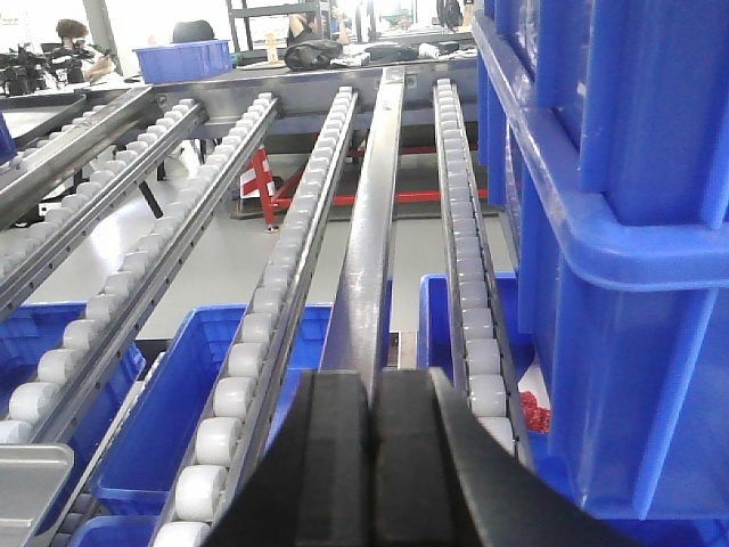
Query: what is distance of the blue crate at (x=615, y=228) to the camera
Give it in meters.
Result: 0.195 meters
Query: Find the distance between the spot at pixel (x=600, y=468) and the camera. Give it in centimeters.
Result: 27.0 centimeters
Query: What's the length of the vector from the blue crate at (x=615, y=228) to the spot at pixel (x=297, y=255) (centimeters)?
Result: 39.1 centimeters
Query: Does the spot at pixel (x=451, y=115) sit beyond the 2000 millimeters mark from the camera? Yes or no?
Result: no
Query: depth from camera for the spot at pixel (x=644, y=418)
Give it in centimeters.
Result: 24.5 centimeters
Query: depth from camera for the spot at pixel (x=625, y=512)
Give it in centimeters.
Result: 27.2 centimeters
